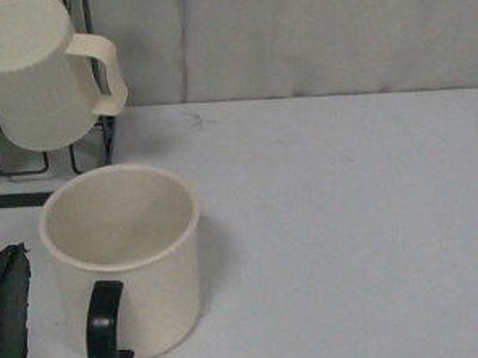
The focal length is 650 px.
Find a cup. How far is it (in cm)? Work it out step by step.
Position in the image: (118, 226)
Opposite edges: (104, 168), (157, 353)
Size in the image = √((157 − 104)² + (353 − 168)²) = 192 px
True size ≈ 11.6 cm
Depth = focal length × true size ÷ size in the image = 650 × 11.6 ÷ 192 = 39.3 cm
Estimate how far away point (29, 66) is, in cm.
41.0
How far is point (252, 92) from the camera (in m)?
0.639
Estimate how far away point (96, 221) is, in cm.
42.0
